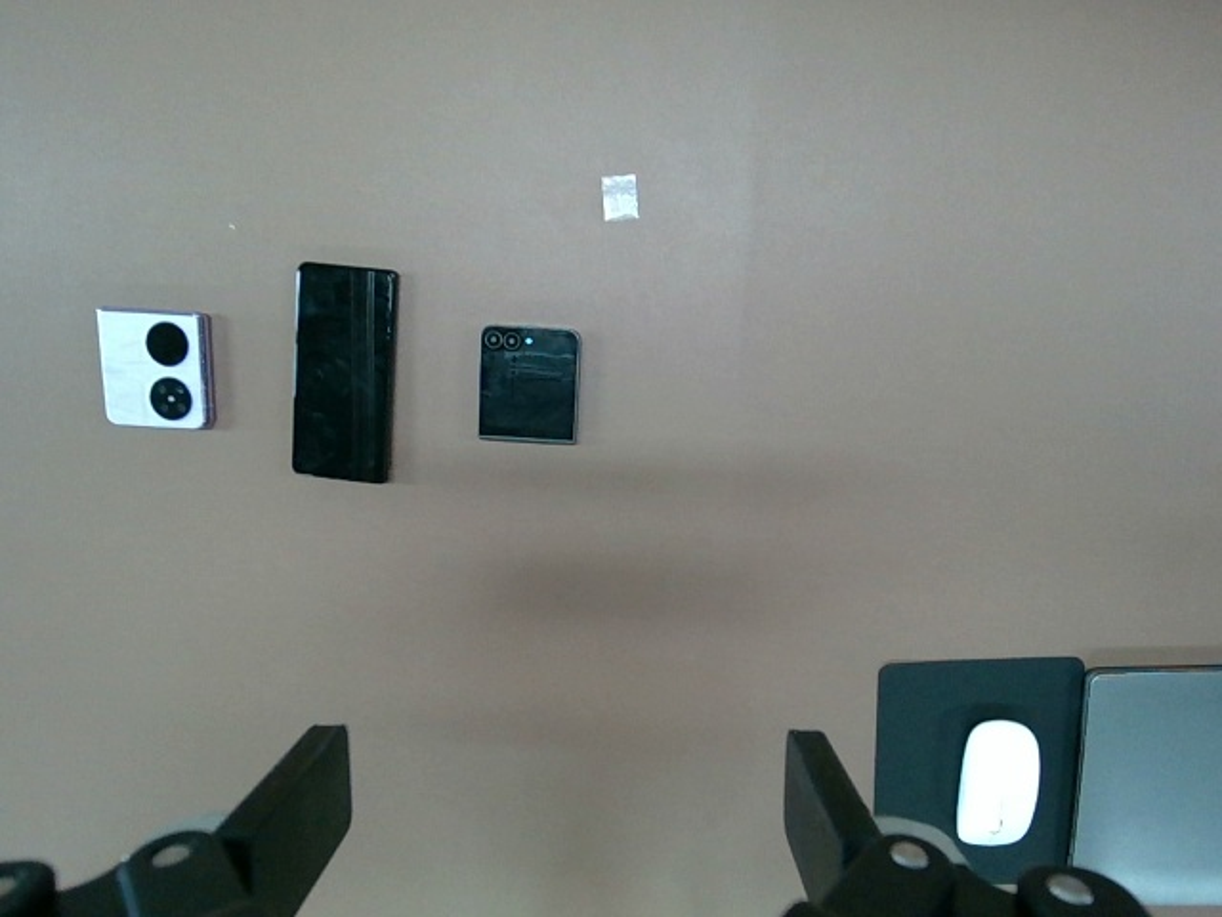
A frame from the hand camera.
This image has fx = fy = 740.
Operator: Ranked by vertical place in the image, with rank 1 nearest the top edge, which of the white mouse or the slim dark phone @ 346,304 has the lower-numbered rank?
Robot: the slim dark phone
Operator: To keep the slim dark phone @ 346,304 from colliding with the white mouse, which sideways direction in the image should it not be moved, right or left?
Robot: right
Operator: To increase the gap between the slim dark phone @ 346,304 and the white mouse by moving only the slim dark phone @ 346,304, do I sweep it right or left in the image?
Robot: left
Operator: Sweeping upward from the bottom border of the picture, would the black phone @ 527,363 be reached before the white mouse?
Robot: no
